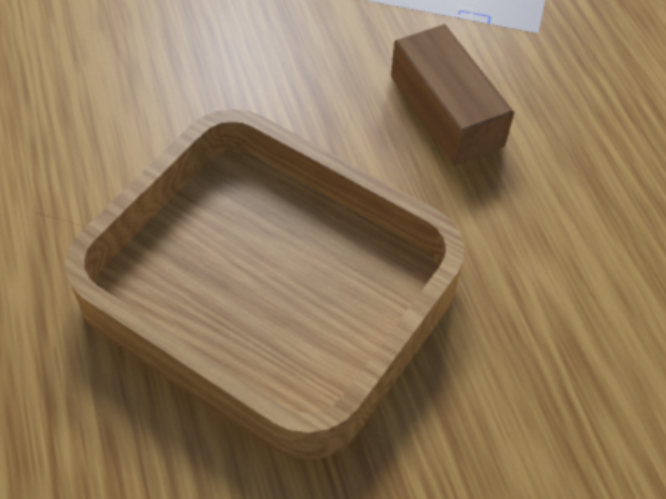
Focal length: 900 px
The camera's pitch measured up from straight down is 35 deg.
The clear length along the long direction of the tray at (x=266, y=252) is 0.10 m.
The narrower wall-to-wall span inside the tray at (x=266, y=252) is 0.09 m.
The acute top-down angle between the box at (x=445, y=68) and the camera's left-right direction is 64 deg.
